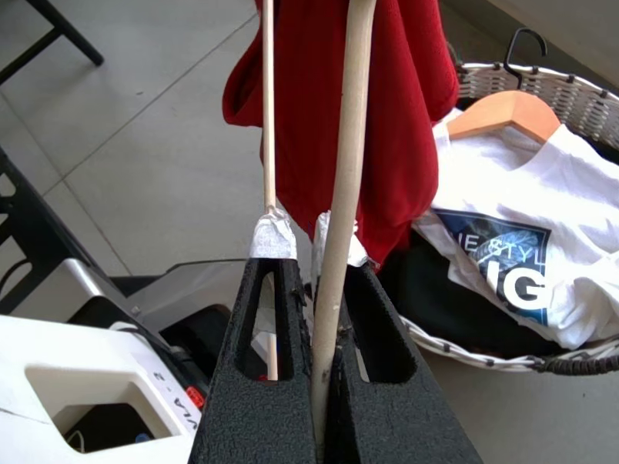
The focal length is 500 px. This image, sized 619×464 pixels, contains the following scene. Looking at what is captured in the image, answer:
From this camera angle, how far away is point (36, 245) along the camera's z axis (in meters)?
0.489

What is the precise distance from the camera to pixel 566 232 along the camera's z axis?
1.760ft

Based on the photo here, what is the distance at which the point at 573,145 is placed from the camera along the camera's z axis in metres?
0.572

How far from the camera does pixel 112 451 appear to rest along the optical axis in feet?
0.903

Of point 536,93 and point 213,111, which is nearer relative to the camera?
point 536,93

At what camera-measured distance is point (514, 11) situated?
3.055 feet

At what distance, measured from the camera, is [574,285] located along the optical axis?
51.2cm

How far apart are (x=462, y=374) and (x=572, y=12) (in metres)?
0.600

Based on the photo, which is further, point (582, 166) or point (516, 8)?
point (516, 8)

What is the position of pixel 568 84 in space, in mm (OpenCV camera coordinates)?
(297, -170, 610)

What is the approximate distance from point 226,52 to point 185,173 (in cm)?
29.9

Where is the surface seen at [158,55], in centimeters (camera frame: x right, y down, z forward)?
(-35.3, -41.3, 115.1)

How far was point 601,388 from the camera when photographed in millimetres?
806

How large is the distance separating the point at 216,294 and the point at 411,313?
0.866ft

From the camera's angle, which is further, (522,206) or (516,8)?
(516,8)

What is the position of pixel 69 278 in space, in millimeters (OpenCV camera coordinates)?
(-232, 45, 463)

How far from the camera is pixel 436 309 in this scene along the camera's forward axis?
56.8cm

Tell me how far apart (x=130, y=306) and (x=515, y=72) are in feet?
1.702

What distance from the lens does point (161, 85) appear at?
1125 mm

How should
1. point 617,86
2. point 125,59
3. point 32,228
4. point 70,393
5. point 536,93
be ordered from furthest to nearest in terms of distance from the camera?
point 125,59 > point 617,86 > point 536,93 > point 32,228 > point 70,393

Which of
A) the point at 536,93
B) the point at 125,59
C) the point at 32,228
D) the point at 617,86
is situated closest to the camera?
the point at 32,228

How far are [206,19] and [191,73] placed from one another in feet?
0.475

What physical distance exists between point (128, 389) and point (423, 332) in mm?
307
